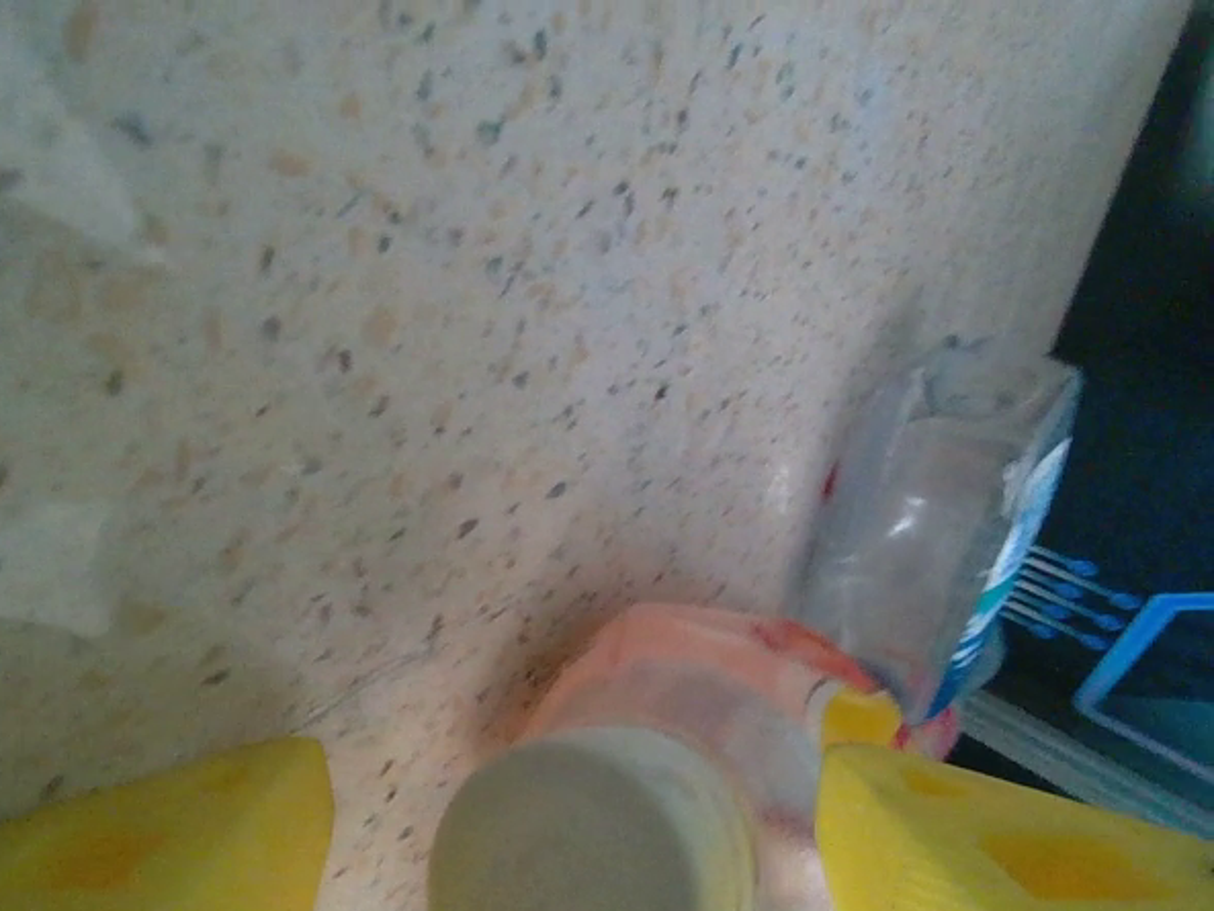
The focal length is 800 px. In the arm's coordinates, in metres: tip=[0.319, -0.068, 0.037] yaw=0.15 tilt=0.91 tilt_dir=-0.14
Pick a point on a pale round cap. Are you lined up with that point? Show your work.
Pale round cap: pixel (592, 871)
Where the gripper would land if lowered straight down: (569, 782)
Offset right in the picture ≈ -0.008 m, after correcting for the viewing angle (in raw pixels, the point is right of the landing spot)
Offset up in the picture ≈ 0.004 m
Picture right, in the arm's axes = (cos(yaw), sin(yaw)) = (cos(0.15), sin(0.15)) = (0.989, 0.149)
Picture up, in the arm's axes = (-sin(yaw), cos(yaw)) = (-0.149, 0.989)
Move = offset right × picture right + offset up × picture up = -0.008 × (0.989, 0.149) + 0.004 × (-0.149, 0.989) = (-0.009, 0.003) m
Target = tip + move = (0.319, -0.068) + (-0.009, 0.003) = (0.310, -0.065) m
Distance to move = √((-0.009)² + 0.003²) = 0.009 m
Lined up (within 0.02 m)? 0.009 < 0.02, so yes
